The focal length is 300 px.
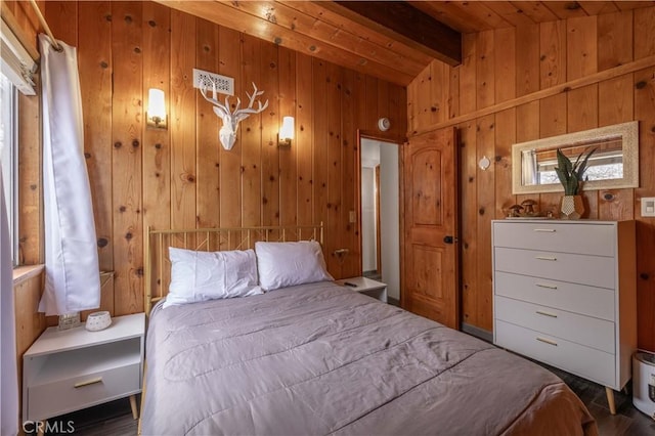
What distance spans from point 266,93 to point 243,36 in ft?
1.61

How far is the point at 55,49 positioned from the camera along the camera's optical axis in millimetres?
1777

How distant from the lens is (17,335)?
1.46 metres

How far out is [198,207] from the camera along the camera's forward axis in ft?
7.72

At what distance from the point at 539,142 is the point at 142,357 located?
10.6 feet

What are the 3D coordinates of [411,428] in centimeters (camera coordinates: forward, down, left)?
(81, 57, -23)

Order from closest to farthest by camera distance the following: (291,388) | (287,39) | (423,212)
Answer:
(291,388)
(287,39)
(423,212)

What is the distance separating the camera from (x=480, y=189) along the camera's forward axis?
2.86 metres

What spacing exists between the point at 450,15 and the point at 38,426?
3.92m

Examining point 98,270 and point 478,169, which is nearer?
point 98,270

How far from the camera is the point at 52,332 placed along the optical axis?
5.86 feet

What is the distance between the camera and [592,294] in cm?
187

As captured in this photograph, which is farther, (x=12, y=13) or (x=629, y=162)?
(x=629, y=162)

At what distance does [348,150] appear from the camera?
3135mm

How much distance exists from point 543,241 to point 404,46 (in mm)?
2174

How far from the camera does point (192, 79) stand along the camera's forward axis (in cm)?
234

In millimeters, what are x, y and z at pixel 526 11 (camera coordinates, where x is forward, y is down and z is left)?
(2330, -1603, -1547)

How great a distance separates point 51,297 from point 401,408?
2.02 m

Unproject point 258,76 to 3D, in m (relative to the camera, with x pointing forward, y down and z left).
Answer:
(2.63, -1.24, 0.61)

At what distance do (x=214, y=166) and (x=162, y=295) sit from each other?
1054mm

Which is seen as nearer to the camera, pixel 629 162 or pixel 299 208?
pixel 629 162

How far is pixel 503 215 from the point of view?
2.68 meters

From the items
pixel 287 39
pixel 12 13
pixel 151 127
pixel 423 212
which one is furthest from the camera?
pixel 423 212
